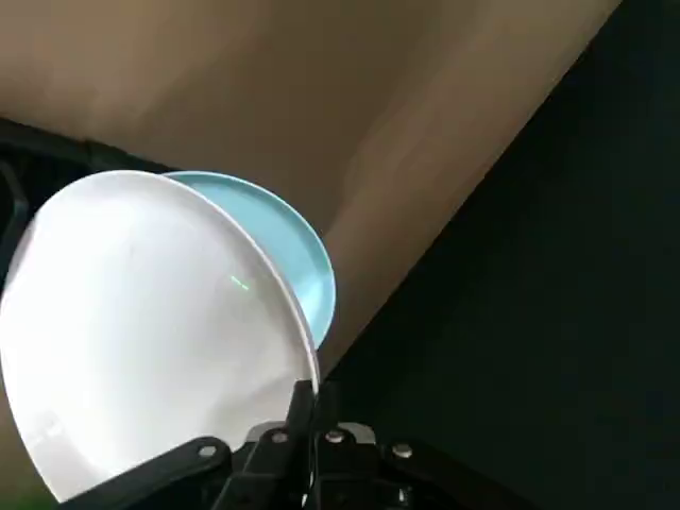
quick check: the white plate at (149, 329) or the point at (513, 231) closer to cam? the white plate at (149, 329)
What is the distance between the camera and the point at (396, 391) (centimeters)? roughly 70.3cm
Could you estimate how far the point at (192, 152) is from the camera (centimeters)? roughly 30.3cm
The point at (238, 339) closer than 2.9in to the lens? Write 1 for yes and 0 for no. 0
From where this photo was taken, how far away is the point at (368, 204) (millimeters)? roughly 493mm
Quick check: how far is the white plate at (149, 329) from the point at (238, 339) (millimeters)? roughly 48mm
